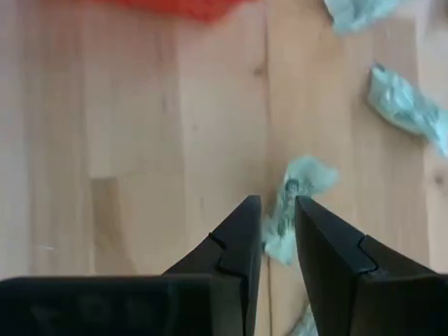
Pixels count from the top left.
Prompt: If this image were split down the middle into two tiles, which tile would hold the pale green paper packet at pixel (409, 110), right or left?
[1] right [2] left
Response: [1] right

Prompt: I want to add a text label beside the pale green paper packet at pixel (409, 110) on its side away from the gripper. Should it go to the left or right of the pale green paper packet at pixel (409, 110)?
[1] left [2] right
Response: [2] right

